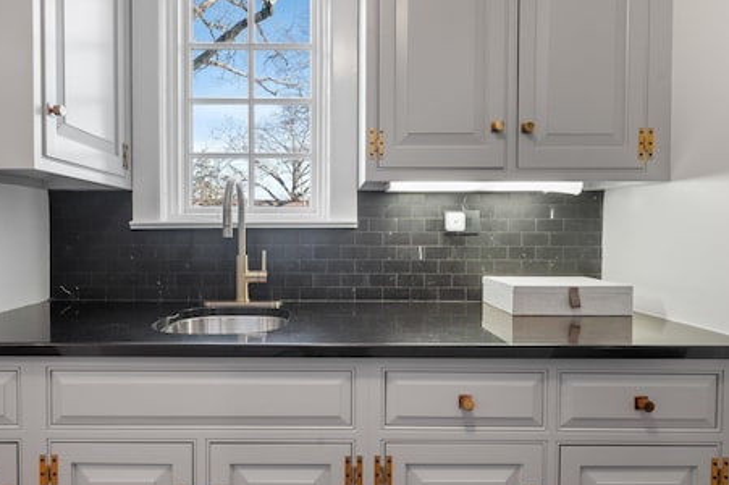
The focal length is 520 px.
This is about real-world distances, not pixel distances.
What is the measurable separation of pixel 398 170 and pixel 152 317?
0.95 metres

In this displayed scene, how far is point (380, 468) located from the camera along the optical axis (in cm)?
136

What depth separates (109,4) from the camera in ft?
5.67

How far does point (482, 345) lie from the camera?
135cm

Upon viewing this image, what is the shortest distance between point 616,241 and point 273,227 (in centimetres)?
132

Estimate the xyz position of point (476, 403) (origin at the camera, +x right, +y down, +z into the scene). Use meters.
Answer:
(0.28, 0.41, 1.37)

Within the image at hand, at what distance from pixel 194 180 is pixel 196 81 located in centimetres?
40

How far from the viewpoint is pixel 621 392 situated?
4.58ft

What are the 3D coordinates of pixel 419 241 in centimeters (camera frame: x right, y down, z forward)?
(21, 0, 210)

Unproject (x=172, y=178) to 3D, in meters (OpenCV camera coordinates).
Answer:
(-0.78, -0.26, 2.05)

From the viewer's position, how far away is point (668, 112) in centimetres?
174

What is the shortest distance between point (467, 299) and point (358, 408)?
0.90 m

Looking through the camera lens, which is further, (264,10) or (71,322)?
(264,10)

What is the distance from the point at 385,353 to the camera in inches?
52.5

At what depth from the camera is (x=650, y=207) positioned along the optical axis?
1.86m

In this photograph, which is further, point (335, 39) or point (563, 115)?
point (335, 39)

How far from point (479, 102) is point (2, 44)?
136cm

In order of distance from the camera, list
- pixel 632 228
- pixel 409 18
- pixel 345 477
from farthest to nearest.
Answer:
1. pixel 632 228
2. pixel 409 18
3. pixel 345 477

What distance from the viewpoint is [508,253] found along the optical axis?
2.12 meters

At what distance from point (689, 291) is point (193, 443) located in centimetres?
151

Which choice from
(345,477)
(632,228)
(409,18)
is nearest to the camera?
(345,477)

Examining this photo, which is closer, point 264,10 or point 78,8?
point 78,8

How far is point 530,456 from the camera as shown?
1384 millimetres
